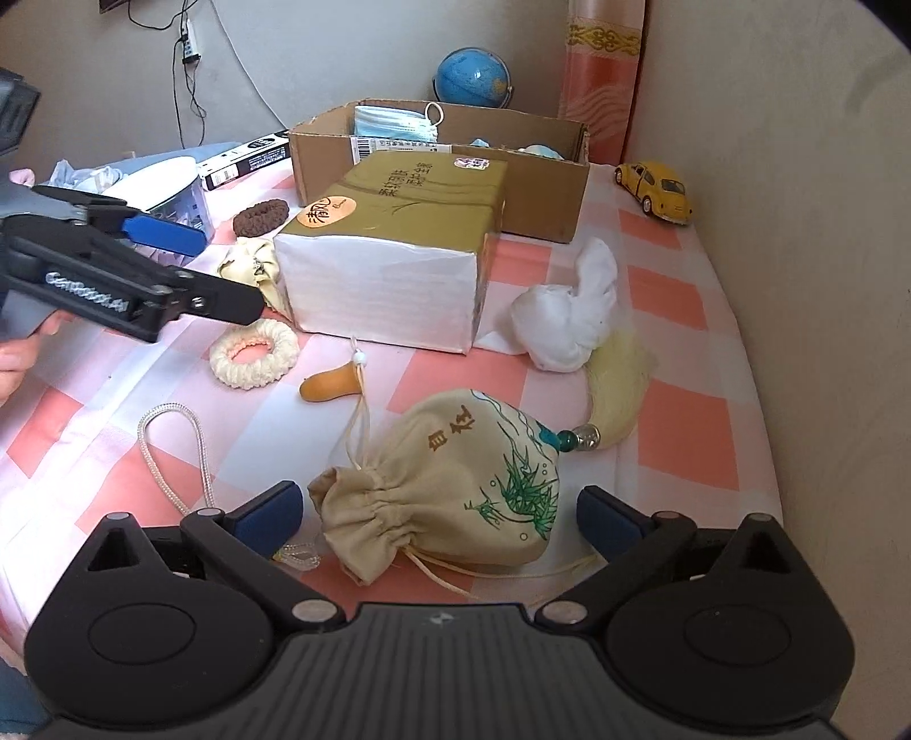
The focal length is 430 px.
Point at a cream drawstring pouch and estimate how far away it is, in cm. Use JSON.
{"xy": [460, 481], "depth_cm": 12.3}
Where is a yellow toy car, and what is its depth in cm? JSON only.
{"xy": [656, 186], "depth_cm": 32.9}
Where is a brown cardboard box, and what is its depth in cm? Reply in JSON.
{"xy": [545, 188], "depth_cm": 25.8}
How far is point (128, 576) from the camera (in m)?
0.053
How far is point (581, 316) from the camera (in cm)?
18.9
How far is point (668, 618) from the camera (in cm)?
5.2
